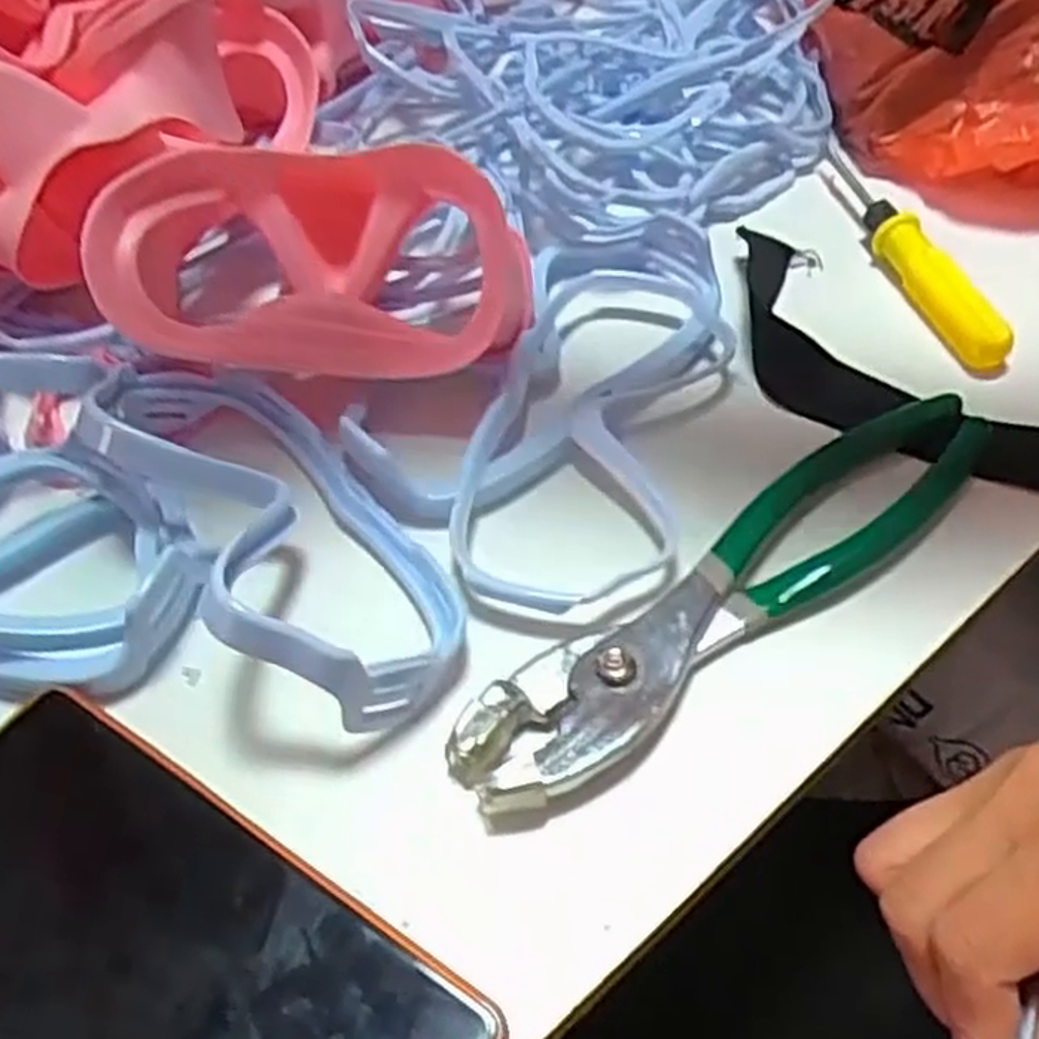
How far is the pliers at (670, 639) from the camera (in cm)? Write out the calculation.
Edge pixels: (469, 787), (979, 418)
Actual span across the view ≈ 18.6 cm
Span in pixels = sqrt((979 - 469)^2 + (787 - 418)^2) = 629 px
Focal length ≈ 1040 px
Distance = focal length * actual span / span in pixels = 1040 * 18.6 / 629 = 30.8 cm
